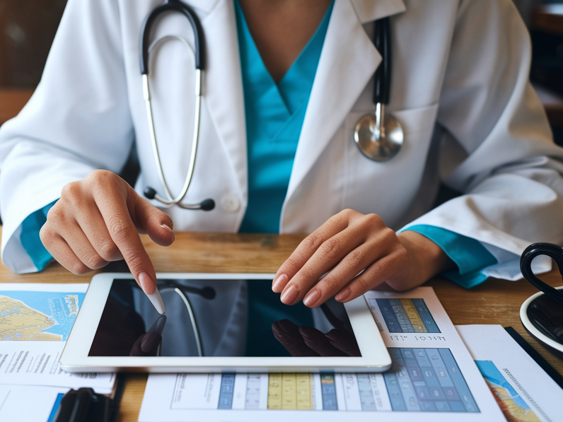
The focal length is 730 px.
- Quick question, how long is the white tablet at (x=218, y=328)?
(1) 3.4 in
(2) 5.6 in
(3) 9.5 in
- (3)
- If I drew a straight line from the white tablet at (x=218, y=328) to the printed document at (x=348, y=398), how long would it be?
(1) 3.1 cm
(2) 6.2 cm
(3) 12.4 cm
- (3)
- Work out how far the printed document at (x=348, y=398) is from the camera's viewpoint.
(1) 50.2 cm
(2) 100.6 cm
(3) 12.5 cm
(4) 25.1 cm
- (1)
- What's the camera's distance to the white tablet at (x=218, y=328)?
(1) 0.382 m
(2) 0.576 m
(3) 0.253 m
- (2)
